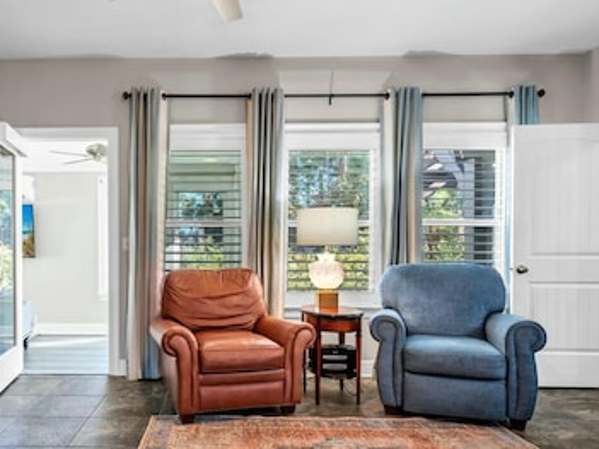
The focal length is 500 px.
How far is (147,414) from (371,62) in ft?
10.8

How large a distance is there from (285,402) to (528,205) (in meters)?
2.47

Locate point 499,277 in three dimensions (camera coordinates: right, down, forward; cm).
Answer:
(138, 39, 381)

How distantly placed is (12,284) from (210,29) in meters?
2.51

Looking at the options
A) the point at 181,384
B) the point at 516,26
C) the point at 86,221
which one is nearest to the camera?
the point at 181,384

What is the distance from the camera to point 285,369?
10.3 ft

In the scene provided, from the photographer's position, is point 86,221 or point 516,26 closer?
point 516,26

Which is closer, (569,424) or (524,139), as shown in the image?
(569,424)

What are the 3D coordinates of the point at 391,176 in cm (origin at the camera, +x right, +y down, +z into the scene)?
(71, -37, 428)

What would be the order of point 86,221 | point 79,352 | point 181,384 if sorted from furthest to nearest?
1. point 86,221
2. point 79,352
3. point 181,384

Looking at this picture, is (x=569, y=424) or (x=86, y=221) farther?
(x=86, y=221)

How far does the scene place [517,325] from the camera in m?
3.22

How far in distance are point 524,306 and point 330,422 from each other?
6.36 feet

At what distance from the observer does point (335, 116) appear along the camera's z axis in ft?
14.4

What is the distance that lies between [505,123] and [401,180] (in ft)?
3.33

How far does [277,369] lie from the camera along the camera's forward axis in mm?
3109

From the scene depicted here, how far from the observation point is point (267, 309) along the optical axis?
156 inches

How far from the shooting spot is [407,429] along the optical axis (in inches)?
119

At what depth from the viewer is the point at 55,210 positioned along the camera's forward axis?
21.4 ft

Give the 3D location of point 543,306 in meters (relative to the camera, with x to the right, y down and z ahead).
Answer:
(1.83, 0.65, 4.17)

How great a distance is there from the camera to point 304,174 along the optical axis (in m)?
4.35

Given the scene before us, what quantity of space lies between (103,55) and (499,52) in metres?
3.24

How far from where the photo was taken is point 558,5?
3.73 meters
